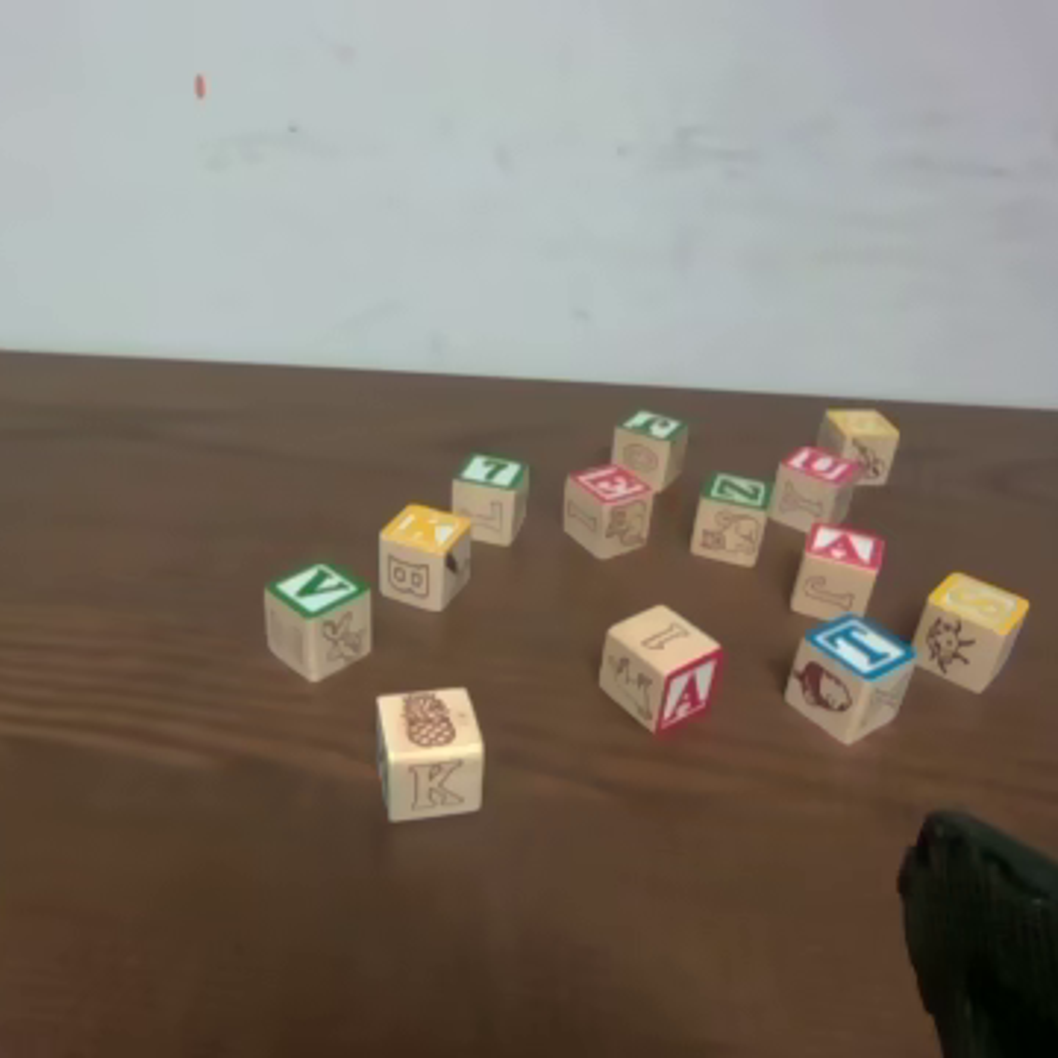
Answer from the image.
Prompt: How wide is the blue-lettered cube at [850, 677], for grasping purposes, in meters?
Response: approximately 0.038 m

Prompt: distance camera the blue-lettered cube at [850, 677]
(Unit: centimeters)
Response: approximately 33.1 cm

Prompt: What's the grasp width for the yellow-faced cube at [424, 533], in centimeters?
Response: approximately 3.7 cm

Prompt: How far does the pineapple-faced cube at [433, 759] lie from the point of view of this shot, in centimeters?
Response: approximately 29.4 cm

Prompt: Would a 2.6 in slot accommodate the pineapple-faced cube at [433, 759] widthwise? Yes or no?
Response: yes

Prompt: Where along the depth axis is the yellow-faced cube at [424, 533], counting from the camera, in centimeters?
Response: approximately 39.8 cm

